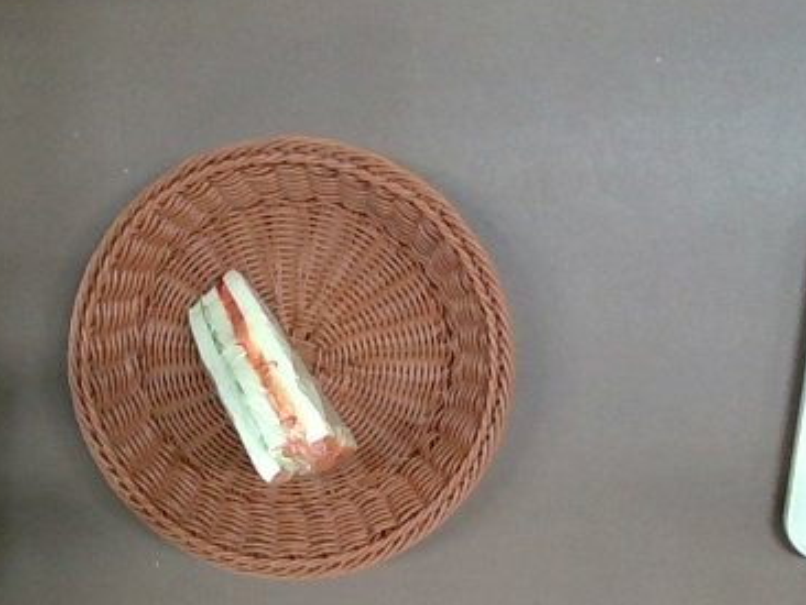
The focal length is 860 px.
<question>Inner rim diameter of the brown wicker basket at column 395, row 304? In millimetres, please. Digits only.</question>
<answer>278</answer>
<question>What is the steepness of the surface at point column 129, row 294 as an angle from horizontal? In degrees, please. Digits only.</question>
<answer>52</answer>
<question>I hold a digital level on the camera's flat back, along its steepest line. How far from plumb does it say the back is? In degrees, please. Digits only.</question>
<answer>85</answer>
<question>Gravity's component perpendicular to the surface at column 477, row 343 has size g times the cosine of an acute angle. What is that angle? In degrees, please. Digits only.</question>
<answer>56</answer>
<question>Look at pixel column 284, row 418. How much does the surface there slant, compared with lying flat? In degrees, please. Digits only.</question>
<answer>44</answer>
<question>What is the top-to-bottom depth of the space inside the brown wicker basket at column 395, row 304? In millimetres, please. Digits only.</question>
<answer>40</answer>
